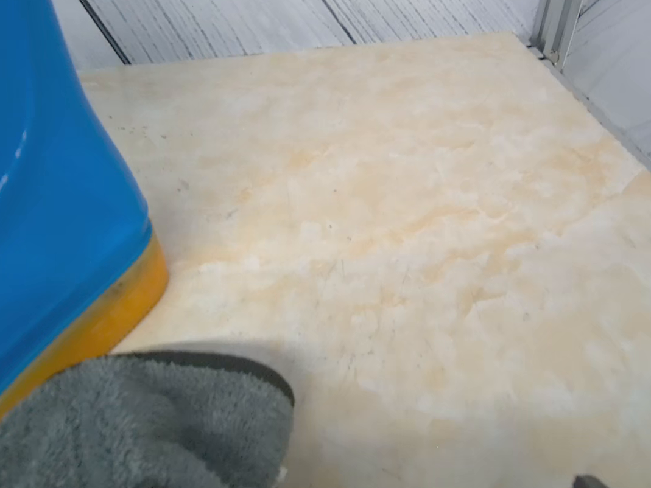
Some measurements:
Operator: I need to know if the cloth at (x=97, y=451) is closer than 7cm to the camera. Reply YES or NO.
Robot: NO
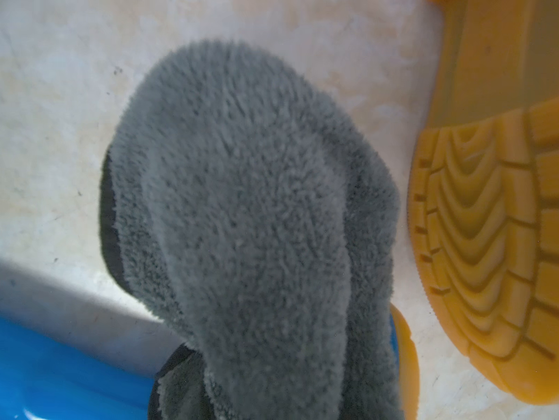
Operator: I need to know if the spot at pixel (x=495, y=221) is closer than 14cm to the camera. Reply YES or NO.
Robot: YES
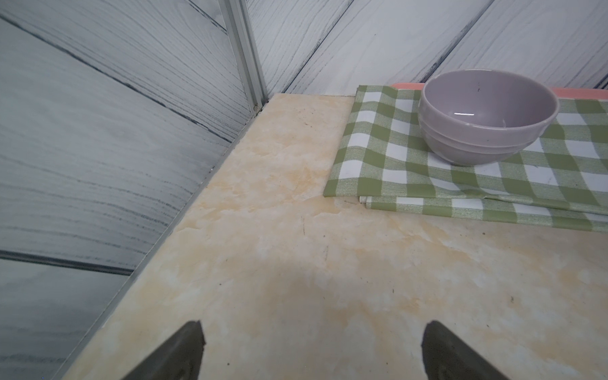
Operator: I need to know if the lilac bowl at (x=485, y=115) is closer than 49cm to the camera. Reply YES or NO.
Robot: YES
